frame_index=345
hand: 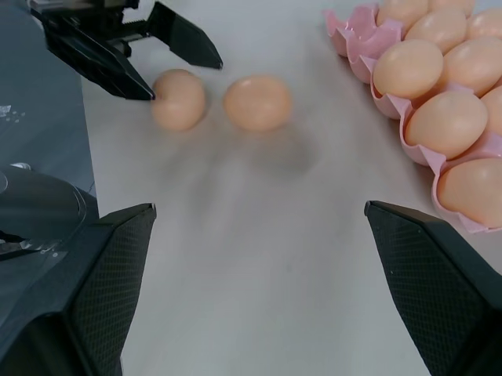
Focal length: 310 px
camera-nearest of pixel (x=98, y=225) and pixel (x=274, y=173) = pixel (x=98, y=225)
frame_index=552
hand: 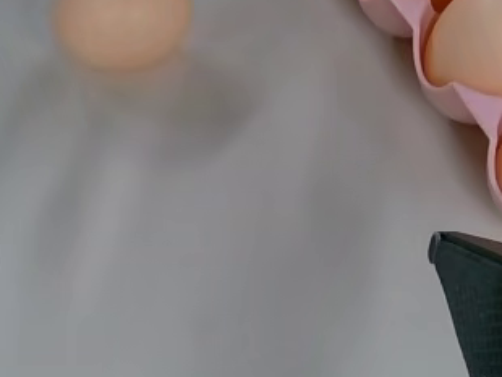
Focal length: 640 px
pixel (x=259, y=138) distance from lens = 232 mm
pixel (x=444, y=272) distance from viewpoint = 102 mm
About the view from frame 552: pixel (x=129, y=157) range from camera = 221 mm
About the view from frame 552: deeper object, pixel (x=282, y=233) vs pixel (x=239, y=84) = pixel (x=239, y=84)
